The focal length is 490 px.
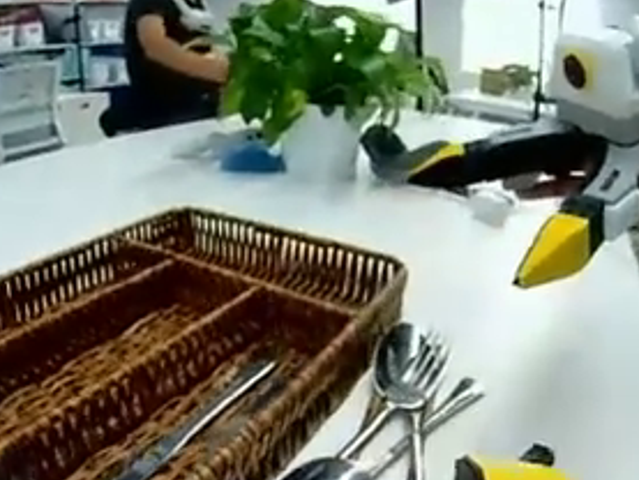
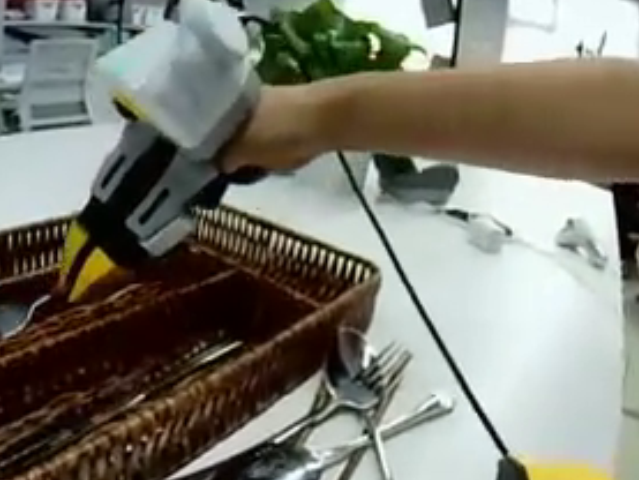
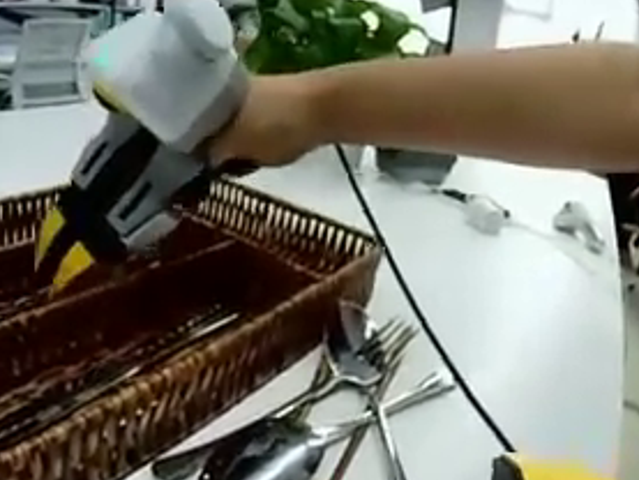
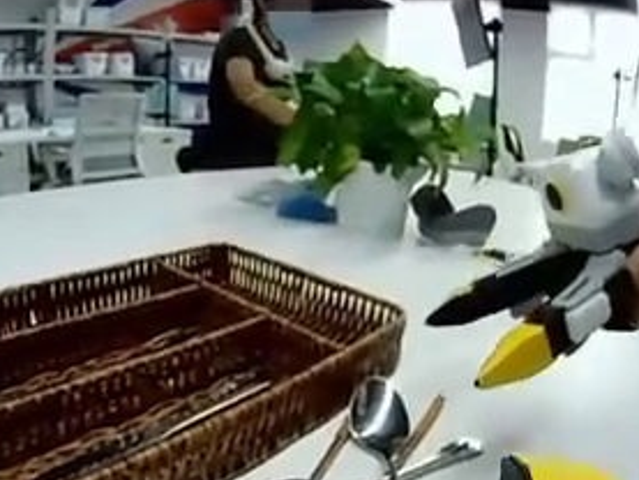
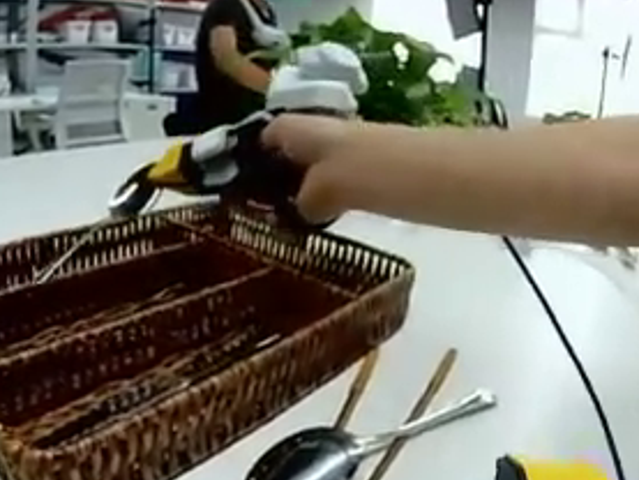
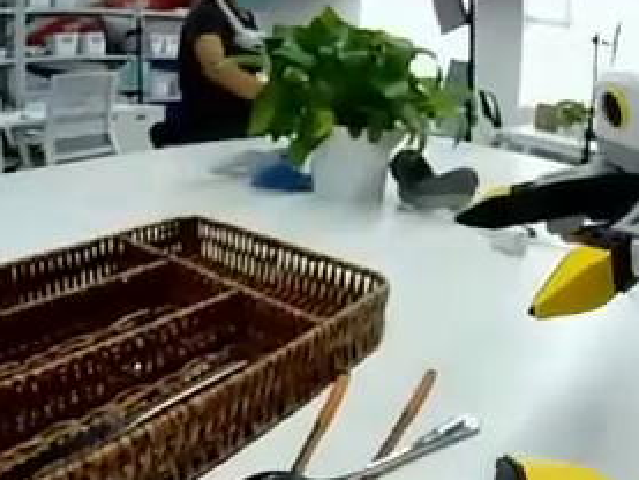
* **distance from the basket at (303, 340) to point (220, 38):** 143.6 centimeters
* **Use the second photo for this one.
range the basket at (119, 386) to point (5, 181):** 50.6 centimeters
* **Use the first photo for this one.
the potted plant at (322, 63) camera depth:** 68.3 centimeters
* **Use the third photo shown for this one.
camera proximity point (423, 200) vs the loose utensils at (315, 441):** The loose utensils at (315, 441)
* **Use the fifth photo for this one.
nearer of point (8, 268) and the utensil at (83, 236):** Point (8, 268)
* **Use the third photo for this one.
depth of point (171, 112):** 23.4 centimeters
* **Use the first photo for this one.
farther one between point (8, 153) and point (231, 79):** Point (8, 153)
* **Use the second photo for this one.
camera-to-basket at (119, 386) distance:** 27.7 centimeters
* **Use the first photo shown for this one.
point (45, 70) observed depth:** 205.6 centimeters
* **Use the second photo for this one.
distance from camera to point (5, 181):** 60.9 centimeters
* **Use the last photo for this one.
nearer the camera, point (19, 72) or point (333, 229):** Point (333, 229)
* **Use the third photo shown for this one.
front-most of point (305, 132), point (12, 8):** Point (305, 132)
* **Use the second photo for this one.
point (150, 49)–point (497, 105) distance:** 20.1 centimeters
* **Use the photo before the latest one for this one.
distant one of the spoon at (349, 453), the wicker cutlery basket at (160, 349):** The wicker cutlery basket
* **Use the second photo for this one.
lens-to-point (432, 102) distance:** 28.9 centimeters
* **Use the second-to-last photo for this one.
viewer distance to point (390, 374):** 35.0 centimeters
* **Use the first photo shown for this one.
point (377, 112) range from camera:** 74.3 centimeters
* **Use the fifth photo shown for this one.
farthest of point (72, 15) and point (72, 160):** Point (72, 15)
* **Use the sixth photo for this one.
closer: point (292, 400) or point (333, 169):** Point (292, 400)
